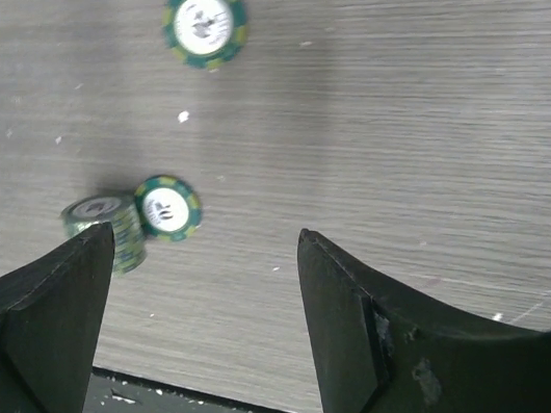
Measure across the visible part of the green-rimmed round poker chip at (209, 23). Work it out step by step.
Physical span ≈ 4.0 cm
Edge pixels: (163, 23), (246, 23)
Apparent span = 246 − 163 = 83 px
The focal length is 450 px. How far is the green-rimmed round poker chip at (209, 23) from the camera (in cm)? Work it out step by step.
Depth = focal length × physical span ÷ apparent span = 450 × 4.0 ÷ 83 = 21.7 cm
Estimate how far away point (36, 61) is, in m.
0.247
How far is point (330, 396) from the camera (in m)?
0.110
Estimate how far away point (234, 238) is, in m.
0.251
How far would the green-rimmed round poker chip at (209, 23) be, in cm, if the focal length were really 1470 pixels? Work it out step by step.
Depth = focal length × physical span ÷ apparent span = 1470 × 4.0 ÷ 83 = 70.8 cm
